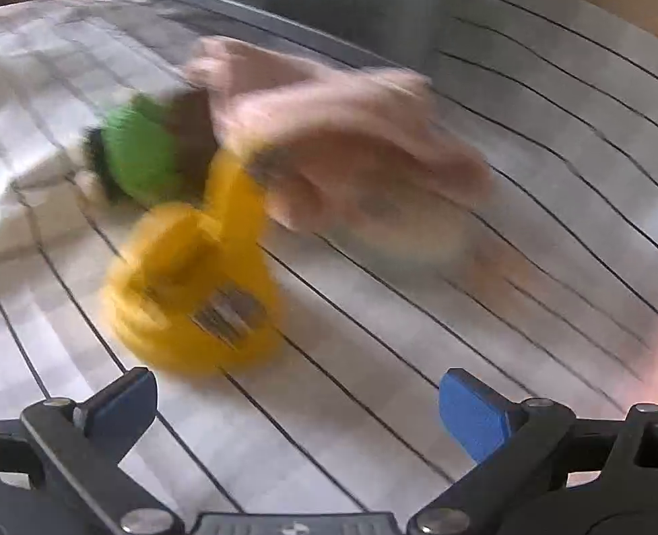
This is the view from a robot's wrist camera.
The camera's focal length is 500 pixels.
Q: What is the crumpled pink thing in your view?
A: A piece of cloth
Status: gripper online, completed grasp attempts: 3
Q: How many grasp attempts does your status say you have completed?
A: I have completed 3 grasp attempts.
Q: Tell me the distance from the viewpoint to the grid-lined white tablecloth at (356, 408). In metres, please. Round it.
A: The depth of the grid-lined white tablecloth at (356, 408) is 0.23 m.
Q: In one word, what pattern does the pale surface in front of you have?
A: Lines
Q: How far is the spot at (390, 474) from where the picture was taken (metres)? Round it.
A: The estimated depth of the spot at (390, 474) from the camera is 0.21 m.
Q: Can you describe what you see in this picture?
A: A blurry view over an open gripper with blue pads shows a yellow object, a green object and a crumpled pink cloth on a pale surface with dark lines.
